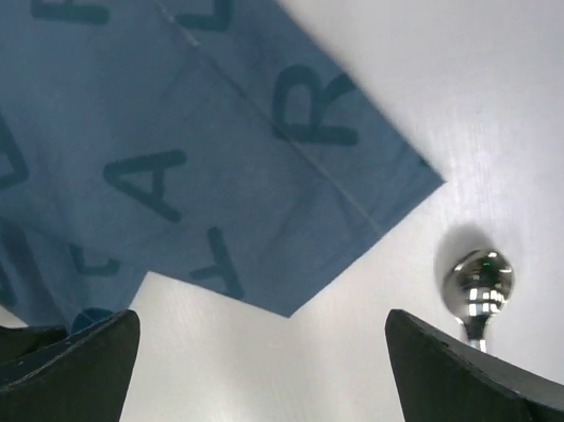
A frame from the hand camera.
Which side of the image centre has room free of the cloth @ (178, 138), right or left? Right.
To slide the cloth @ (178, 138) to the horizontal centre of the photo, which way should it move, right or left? Right.
